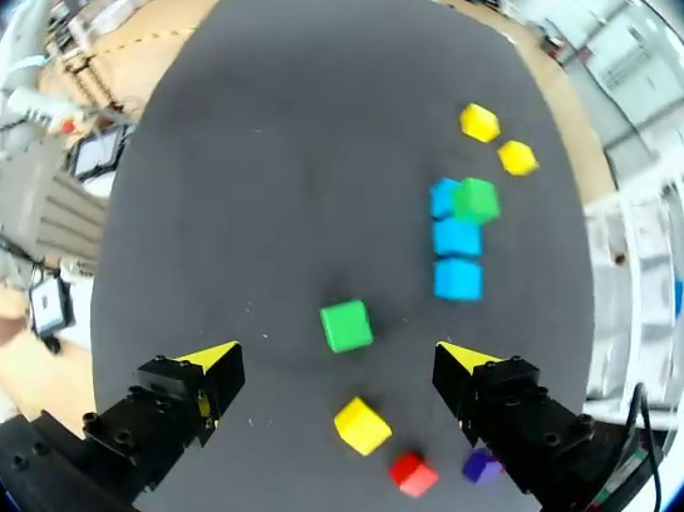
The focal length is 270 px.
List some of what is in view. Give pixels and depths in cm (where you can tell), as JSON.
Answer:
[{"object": "purple cube", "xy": [481, 466]}, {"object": "loose green cube", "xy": [344, 325], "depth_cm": 18.2}, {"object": "yellow cube", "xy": [362, 423], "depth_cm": 16.7}, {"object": "red cube", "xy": [413, 471], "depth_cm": 16.9}]

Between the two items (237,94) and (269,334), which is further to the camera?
(237,94)

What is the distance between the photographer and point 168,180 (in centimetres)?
20.7

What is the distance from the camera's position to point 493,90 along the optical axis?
1.023ft

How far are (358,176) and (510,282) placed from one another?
0.197 m

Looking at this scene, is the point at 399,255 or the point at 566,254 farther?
the point at 566,254

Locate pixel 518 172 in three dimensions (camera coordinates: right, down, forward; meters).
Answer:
(0.226, -0.107, 0.273)

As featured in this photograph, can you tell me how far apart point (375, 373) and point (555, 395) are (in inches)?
10.88

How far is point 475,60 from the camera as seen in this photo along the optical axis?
32.3 centimetres

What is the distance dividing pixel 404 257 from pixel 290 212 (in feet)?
0.350

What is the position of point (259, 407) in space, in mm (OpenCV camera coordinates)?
(-69, 125, 186)

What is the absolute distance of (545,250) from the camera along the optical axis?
266 mm

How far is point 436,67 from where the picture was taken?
0.297 m

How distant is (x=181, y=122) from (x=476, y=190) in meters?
0.296

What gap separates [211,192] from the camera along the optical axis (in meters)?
0.212

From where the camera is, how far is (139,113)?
21.2 centimetres

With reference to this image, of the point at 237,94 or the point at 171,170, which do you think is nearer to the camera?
the point at 171,170

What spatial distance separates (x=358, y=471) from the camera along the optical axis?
0.186m
